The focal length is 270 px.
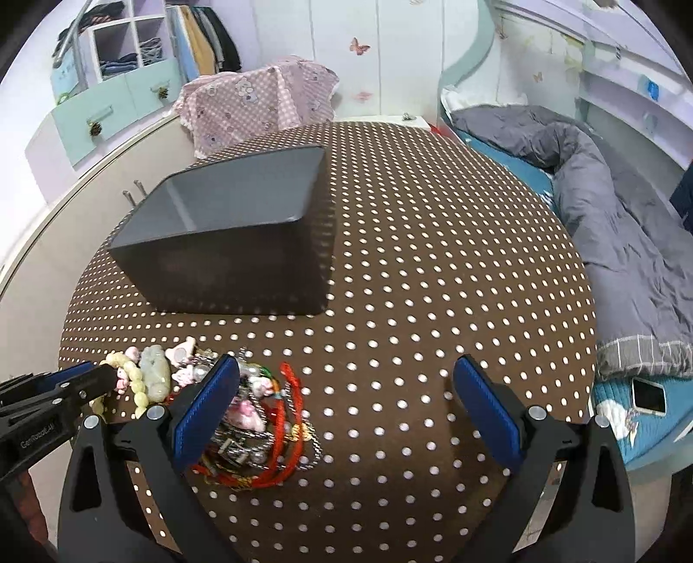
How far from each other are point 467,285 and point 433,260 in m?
0.030

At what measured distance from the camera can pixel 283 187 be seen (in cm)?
13.1

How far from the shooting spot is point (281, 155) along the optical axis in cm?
16.5

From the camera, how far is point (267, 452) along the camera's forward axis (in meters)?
0.102

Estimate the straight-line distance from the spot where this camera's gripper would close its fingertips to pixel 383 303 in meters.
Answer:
0.044

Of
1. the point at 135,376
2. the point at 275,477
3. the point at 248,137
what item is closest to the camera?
the point at 275,477

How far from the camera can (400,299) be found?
159mm

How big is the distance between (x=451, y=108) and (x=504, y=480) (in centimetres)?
165.5

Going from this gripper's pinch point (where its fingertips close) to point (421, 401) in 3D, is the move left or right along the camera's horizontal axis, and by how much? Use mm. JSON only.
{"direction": "right", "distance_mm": 36}

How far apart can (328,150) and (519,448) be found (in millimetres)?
358

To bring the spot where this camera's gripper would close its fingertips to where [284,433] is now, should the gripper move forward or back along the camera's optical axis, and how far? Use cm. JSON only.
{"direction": "back", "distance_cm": 2.1}

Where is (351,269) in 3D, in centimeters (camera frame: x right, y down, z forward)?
(0.4, -0.9, 17.9)

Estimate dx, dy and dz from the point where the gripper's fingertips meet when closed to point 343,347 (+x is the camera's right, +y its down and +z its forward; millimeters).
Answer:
(-2, -1, 13)

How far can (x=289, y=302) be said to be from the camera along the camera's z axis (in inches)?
5.95

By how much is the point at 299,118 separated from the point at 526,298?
1.075 metres

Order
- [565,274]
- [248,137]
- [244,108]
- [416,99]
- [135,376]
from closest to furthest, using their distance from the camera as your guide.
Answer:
[135,376], [565,274], [244,108], [248,137], [416,99]

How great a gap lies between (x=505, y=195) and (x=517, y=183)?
1.72 inches

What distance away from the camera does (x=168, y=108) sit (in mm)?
798

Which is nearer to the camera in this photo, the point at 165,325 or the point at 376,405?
the point at 376,405

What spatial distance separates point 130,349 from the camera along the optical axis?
0.138 meters

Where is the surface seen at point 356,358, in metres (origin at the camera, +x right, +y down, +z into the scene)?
(0.006, 0.040, 0.137)

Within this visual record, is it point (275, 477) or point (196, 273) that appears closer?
point (275, 477)

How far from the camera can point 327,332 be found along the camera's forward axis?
0.491ft

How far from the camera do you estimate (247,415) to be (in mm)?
109

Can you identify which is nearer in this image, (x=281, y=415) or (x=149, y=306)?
(x=281, y=415)

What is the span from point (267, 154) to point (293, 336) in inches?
4.97

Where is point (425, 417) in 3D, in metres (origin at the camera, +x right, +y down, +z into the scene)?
(0.038, 0.064, 0.112)
